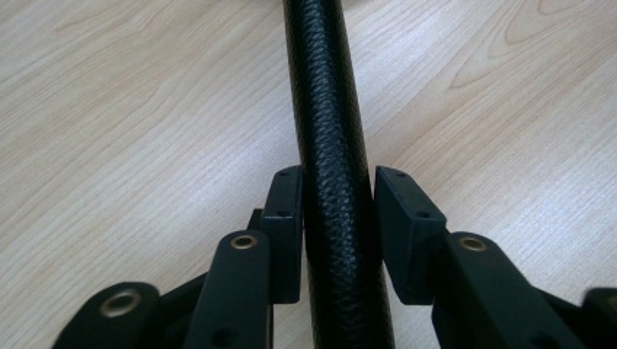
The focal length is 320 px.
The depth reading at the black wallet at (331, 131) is 10.4 cm.
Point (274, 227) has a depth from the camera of 7.8 cm.
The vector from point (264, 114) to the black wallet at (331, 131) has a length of 10.3 cm.
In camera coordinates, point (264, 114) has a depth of 19.8 cm.
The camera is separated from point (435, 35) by 20.0 cm.
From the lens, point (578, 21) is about 19.2 cm away.
